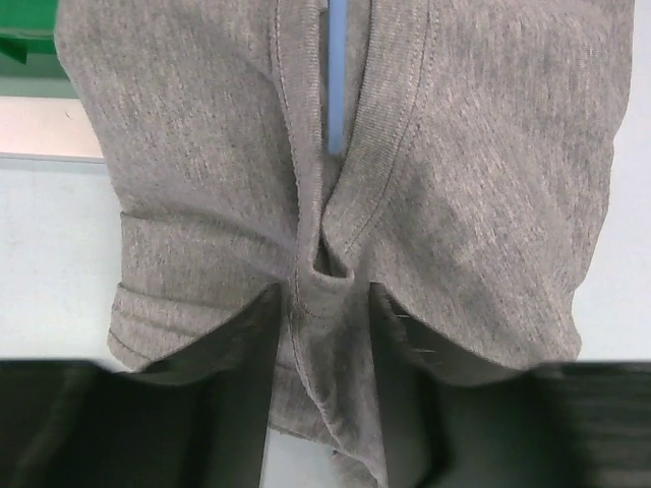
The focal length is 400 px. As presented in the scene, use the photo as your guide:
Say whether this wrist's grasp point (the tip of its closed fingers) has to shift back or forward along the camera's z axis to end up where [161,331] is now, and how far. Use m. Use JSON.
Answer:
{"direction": "forward", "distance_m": 0.035}

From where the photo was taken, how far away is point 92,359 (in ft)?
0.707

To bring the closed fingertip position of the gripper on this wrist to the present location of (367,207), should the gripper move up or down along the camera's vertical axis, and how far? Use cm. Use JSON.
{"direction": "up", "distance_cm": 2.9}

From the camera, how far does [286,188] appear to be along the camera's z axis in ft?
0.526

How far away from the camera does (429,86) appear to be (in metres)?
0.137

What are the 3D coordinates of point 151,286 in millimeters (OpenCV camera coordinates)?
(-88, 23, 188)

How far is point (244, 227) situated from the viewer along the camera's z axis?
0.171 metres

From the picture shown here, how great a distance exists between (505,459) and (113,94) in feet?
0.506

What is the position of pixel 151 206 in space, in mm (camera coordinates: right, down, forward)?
(-84, -14, 181)

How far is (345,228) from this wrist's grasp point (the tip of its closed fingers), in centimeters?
2.2

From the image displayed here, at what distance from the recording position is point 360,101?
0.139 m

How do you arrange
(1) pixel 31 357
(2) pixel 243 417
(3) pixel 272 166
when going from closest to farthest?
1. (2) pixel 243 417
2. (3) pixel 272 166
3. (1) pixel 31 357

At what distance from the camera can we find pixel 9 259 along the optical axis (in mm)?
219

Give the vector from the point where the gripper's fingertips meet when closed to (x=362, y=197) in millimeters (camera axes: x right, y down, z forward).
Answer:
(13, -33, 0)

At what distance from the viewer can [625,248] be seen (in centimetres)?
18.7

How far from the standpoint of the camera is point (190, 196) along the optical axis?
16.4 centimetres

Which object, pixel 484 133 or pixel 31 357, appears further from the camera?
pixel 31 357

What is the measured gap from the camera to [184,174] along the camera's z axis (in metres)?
0.153

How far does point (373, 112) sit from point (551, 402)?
12.1 centimetres

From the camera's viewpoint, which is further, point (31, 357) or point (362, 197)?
point (31, 357)

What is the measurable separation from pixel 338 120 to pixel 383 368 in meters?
0.083

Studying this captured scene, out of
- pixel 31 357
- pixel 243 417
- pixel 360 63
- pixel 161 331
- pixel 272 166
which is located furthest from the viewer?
pixel 31 357

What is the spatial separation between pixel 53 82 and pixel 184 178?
0.118 meters

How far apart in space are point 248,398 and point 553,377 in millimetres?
66

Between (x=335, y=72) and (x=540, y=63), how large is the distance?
0.076 metres

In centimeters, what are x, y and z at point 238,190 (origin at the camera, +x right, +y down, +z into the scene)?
(-3.7, -1.9, 15.6)

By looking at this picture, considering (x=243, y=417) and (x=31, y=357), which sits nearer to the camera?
(x=243, y=417)
